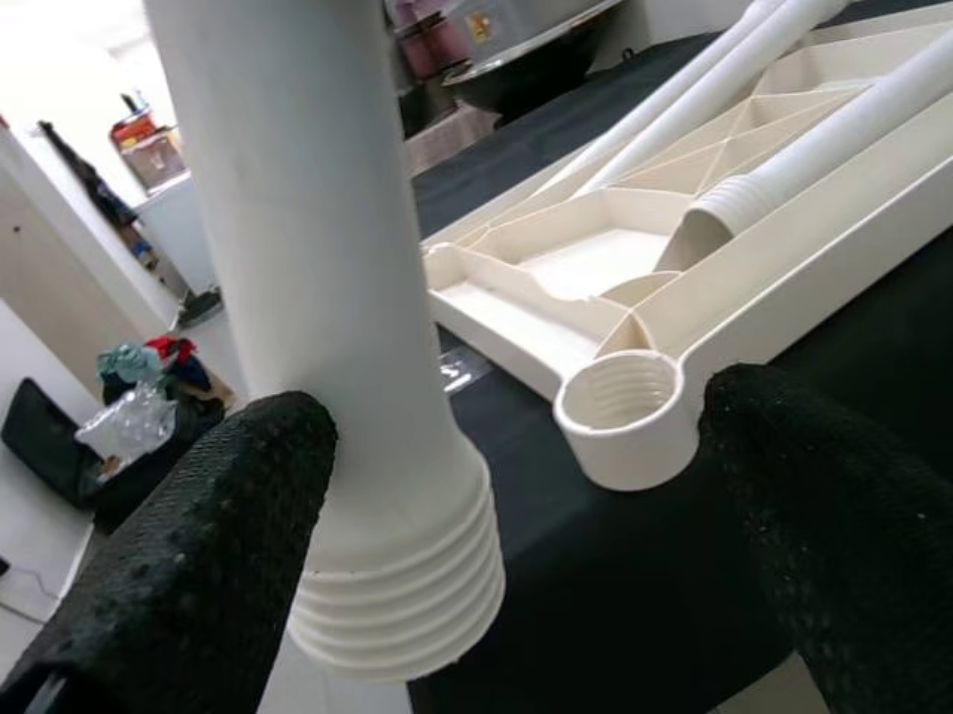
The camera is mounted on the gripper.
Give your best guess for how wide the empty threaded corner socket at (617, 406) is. around 4.7cm
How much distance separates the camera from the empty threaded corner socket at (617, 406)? around 24.4cm
